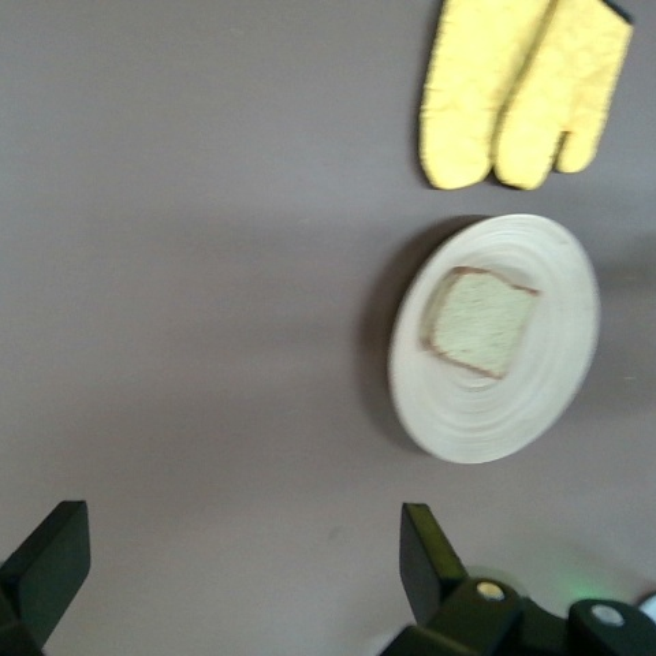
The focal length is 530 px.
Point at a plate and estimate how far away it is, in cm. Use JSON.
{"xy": [466, 416], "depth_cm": 64.5}
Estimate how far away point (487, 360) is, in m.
0.618
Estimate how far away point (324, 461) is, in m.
0.613
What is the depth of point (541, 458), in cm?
74.8
